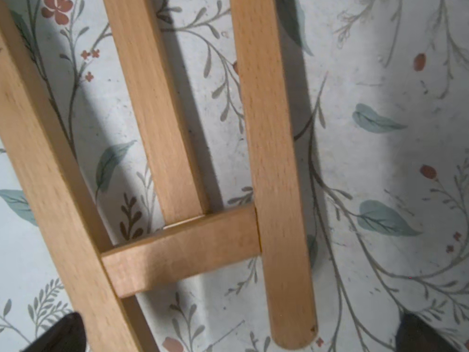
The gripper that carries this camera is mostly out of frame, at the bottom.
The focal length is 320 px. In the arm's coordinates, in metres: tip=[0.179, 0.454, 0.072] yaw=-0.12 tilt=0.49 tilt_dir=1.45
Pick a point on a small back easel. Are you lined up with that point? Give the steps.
Small back easel: at (203, 241)
Going straight down, the gripper lands at: (245, 266)
Offset right in the picture ≈ -0.017 m
Offset up in the picture ≈ 0.018 m
Picture right, in the arm's axes = (cos(yaw), sin(yaw)) = (cos(-0.12), sin(-0.12)) = (0.993, -0.120)
Picture up, in the arm's axes = (-sin(yaw), cos(yaw)) = (0.120, 0.993)
Move = offset right · picture right + offset up · picture up = -0.017 · (0.993, -0.120) + 0.018 · (0.120, 0.993) = (-0.015, 0.020) m
Target = tip + move = (0.179, 0.454) + (-0.015, 0.020) = (0.164, 0.474) m
Distance to move = √((-0.015)² + 0.020²) = 0.025 m
Lined up (within 0.02 m)? 0.025 ≥ 0.02, so no
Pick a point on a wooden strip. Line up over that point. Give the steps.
Wooden strip: at (122, 342)
Going straight down, the gripper lands at: (245, 266)
Offset right in the picture ≈ -0.049 m
Offset up in the picture ≈ -0.019 m
Picture right, in the arm's axes = (cos(yaw), sin(yaw)) = (cos(-0.12), sin(-0.12)) = (0.993, -0.120)
Picture up, in the arm's axes = (-sin(yaw), cos(yaw)) = (0.120, 0.993)
Move = offset right · picture right + offset up · picture up = -0.049 · (0.993, -0.120) + (-0.019) · (0.120, 0.993) = (-0.051, -0.013) m
Target = tip + move = (0.179, 0.454) + (-0.051, -0.013) = (0.128, 0.441) m
Distance to move = √((-0.051)² + (-0.013)²) = 0.053 m
Lined up before the move (within 0.02 m)? 0.053 ≥ 0.02, so no
